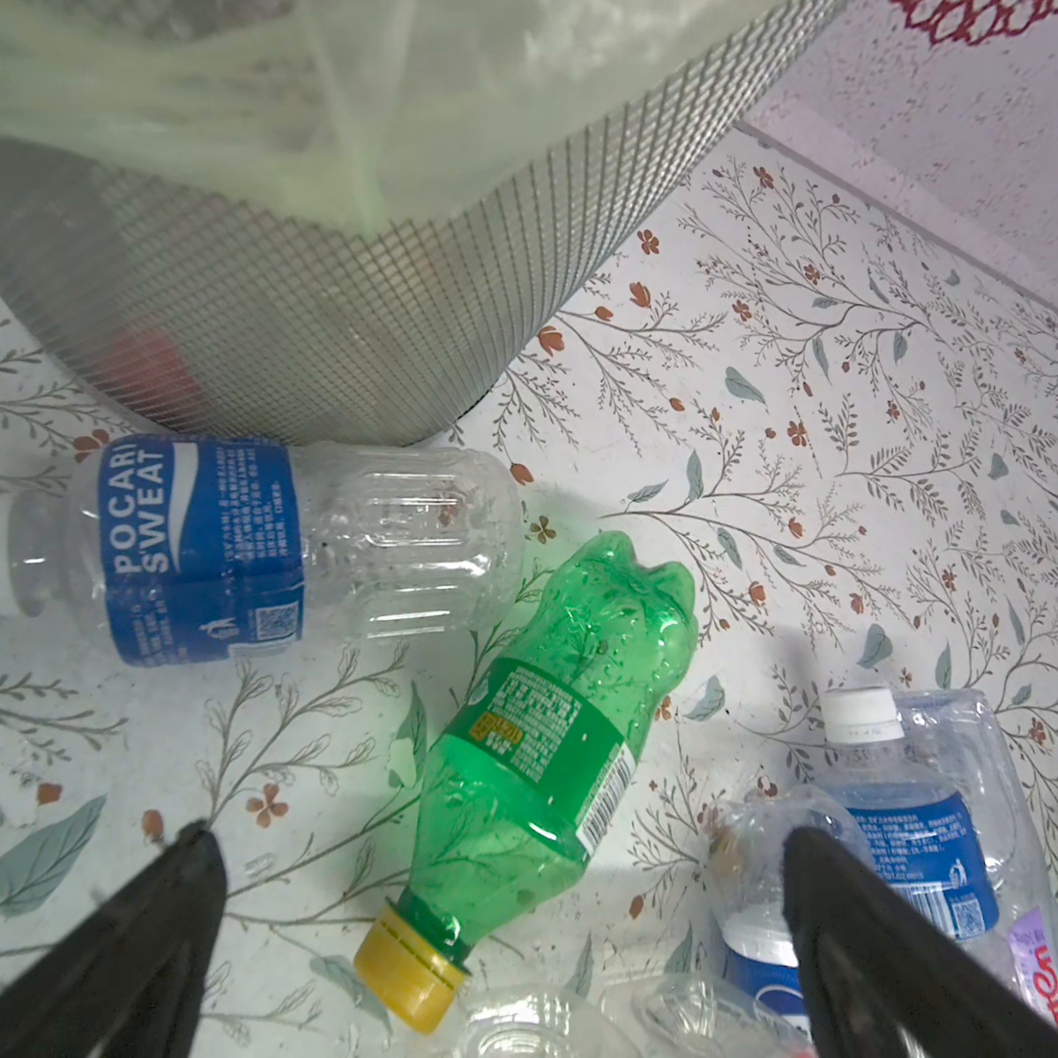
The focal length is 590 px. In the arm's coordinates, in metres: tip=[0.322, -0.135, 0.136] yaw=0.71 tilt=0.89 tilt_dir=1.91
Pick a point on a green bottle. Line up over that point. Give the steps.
Green bottle: pixel (534, 758)
Spot straight below the gripper: (369, 799)
Gap right in the picture ≈ 0.037 m
Gap up in the picture ≈ 0.013 m
Picture right, in the arm's axes = (cos(yaw), sin(yaw)) = (cos(0.71), sin(0.71)) = (0.758, 0.652)
Picture up, in the arm's axes = (-sin(yaw), cos(yaw)) = (-0.652, 0.758)
Move = gap right × picture right + gap up × picture up = 0.037 × (0.758, 0.652) + 0.013 × (-0.652, 0.758) = (0.020, 0.034) m
New position = tip + move = (0.322, -0.135) + (0.020, 0.034) = (0.342, -0.101) m
Length of the move = √(0.020² + 0.034²) = 0.039 m
Lined up to begin with (within 0.02 m)? 0.039 ≥ 0.02, so no
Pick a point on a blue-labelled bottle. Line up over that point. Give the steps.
Blue-labelled bottle: pixel (204, 548)
Spot straight below the gripper: (369, 799)
Gap right in the picture ≈ -0.058 m
Gap up in the picture ≈ 0.061 m
Picture right, in the arm's axes = (cos(yaw), sin(yaw)) = (cos(0.71), sin(0.71)) = (0.758, 0.652)
Picture up, in the arm's axes = (-sin(yaw), cos(yaw)) = (-0.652, 0.758)
Move = gap right × picture right + gap up × picture up = -0.058 × (0.758, 0.652) + 0.061 × (-0.652, 0.758) = (-0.084, 0.008) m
New position = tip + move = (0.322, -0.135) + (-0.084, 0.008) = (0.238, -0.127) m
Length of the move = √((-0.084)² + 0.008²) = 0.084 m
Lined up to begin with (within 0.02 m)? 0.084 ≥ 0.02, so no
